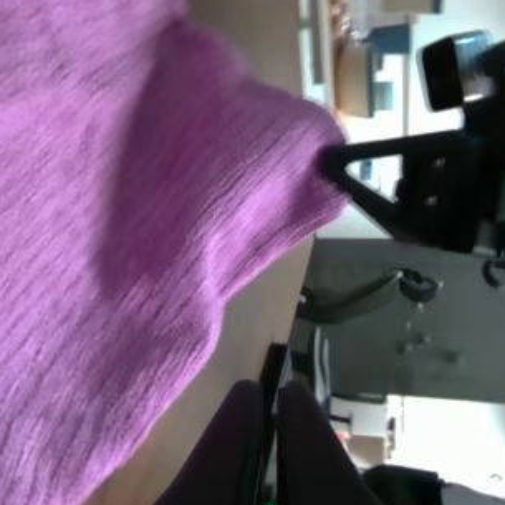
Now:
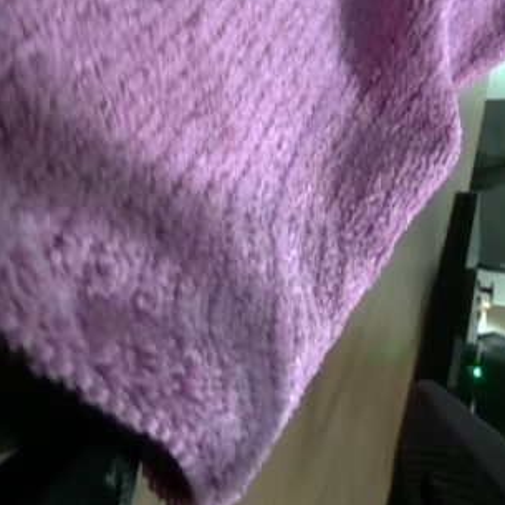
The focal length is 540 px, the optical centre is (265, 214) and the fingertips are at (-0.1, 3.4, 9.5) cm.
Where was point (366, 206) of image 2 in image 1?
[126, 398]
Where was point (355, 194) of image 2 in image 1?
[117, 389]
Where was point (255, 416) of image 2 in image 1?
out of view
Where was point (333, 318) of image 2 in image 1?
[66, 497]
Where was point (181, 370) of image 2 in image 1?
out of view
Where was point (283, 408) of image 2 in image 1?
out of view
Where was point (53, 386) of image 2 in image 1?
out of view
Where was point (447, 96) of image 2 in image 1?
[206, 308]
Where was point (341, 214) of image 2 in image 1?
[102, 406]
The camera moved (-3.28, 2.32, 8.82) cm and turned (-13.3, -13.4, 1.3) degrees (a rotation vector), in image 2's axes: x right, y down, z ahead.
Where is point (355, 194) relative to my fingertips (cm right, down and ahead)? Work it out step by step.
Same point in image 1: (117, 389)
Lens distortion: small
With the camera's turn undone = (117, 389) rotated by (13.3, 13.4, -1.3) degrees = (253, 256)
Disparity in x = 253 - 355 = -102 px
Pixels from centre = 253 - 265 = -12 px
Depth = (focal length * move right - pixels from centre * move ahead) / disparity = (540 * (-3.28) - (-12) * 8.82) / (-102) = (-1771.2 - (-105.84)) / (-102) = -1665.36 / (-102) = 16.3 cm
Right of the camera = (x - centre x) * depth / focal length = (355 - 265) * 16.3 / 540 = 2.7 cm
Down from the camera = (y - centre y) * depth / focal length = (194 - 214) * 16.3 / 540 = -0.6 cm
From the fingertips = (right, down, depth) - fingertips = (2.7, -0.6, 16.3) - (-0.1, 3.4, 9.5) = (2.8, -4.0, 6.8) cm
Between the fingers? no
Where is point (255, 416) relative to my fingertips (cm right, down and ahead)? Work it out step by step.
Same point in image 1: out of view, so can't triangulate
Estimated depth ~ 11.6 cm
Right of the camera = (x - centre x) * depth / focal length = (255 - 265) * 11.6 / 540 = -0.2 cm
Down from the camera = (y - centre y) * depth / focal length = (416 - 214) * 11.6 / 540 = 4.3 cm
From the fingertips = (right, down, depth) - fingertips = (-0.2, 4.3, 11.6) - (-0.1, 3.4, 9.5) = (-0.1, 0.9, 2.1) cm
Between the fingers? no
